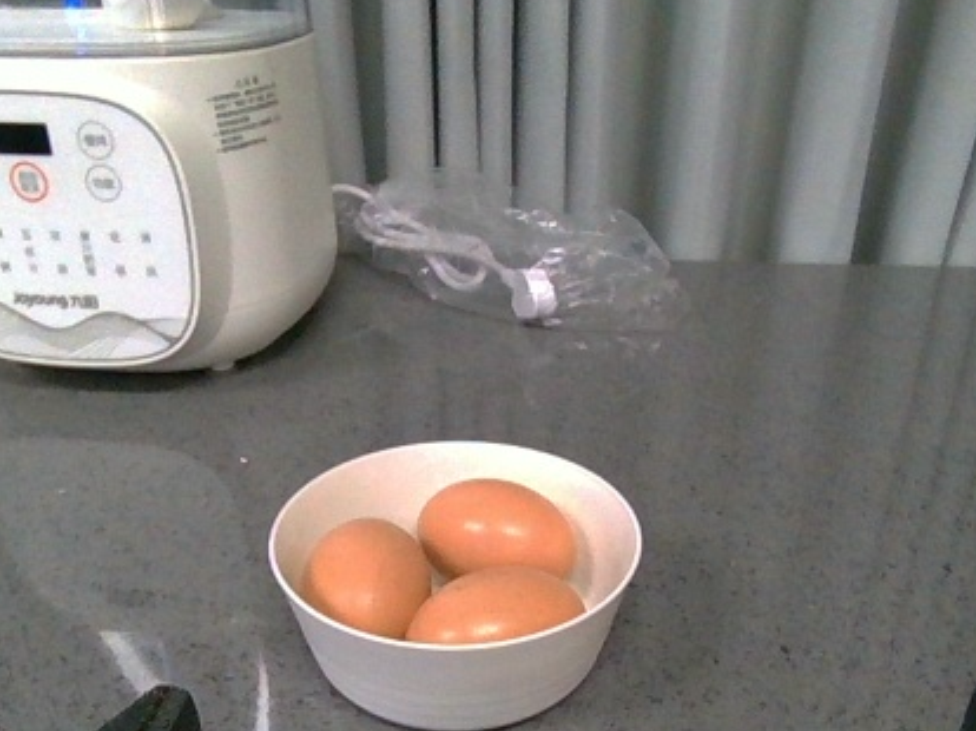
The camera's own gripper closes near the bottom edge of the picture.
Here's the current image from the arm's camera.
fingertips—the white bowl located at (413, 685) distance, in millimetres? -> Looks like 172mm.
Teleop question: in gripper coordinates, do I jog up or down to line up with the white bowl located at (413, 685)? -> Shift down.
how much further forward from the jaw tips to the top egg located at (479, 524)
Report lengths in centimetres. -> 20.0cm or so.
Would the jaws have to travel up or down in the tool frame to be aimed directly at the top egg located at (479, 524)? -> It's down.
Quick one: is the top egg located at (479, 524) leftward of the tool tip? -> Yes
